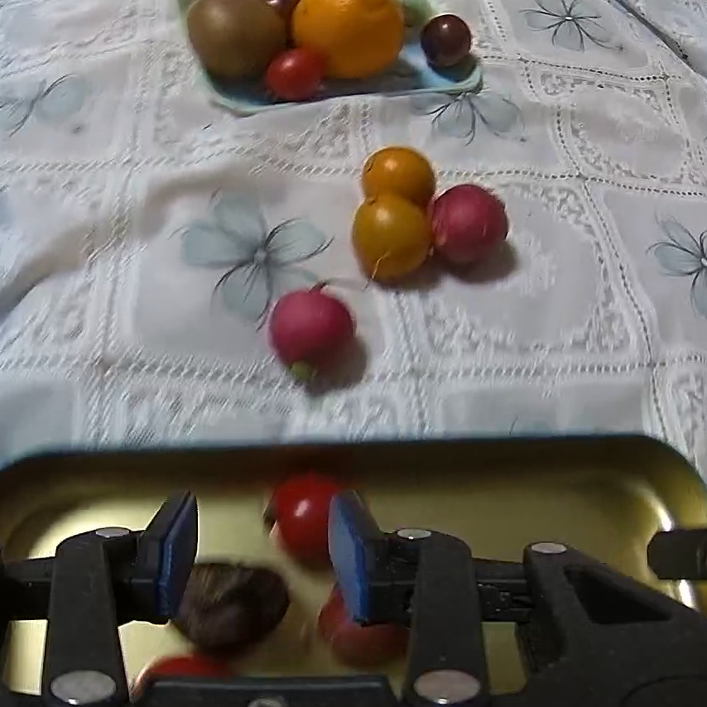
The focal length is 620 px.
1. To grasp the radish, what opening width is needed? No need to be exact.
Approximately 0.04 m.
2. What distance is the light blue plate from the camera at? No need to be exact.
Approximately 0.36 m.
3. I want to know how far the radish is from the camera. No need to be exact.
Approximately 0.25 m.
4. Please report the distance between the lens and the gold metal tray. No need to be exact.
Approximately 0.25 m.
